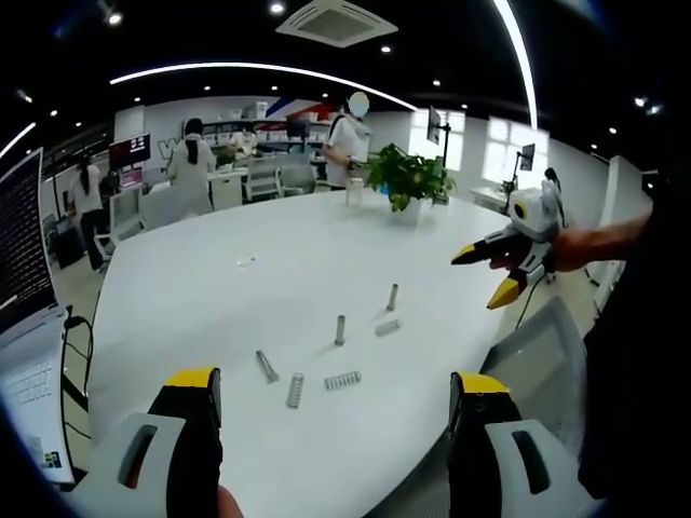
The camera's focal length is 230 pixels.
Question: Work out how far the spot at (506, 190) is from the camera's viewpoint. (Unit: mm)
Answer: 3071 millimeters.

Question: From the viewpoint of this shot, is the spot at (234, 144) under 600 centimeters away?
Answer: Yes.

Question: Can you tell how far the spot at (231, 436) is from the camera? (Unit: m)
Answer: 0.207 meters.

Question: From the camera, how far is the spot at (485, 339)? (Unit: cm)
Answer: 37.8 centimeters.

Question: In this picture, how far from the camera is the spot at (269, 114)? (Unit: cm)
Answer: 482.0 centimeters.

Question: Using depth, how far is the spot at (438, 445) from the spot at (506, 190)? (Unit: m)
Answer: 4.326 meters.

